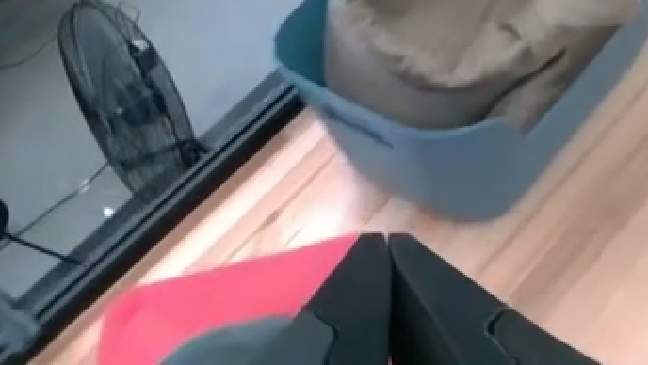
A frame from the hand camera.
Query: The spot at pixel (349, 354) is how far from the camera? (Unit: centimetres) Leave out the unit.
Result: 6.5
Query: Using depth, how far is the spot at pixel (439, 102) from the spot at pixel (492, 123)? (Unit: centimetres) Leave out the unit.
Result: 5.4
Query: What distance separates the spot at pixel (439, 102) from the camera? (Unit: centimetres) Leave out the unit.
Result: 37.6
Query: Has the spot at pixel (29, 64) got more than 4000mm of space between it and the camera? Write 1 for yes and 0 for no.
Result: 0
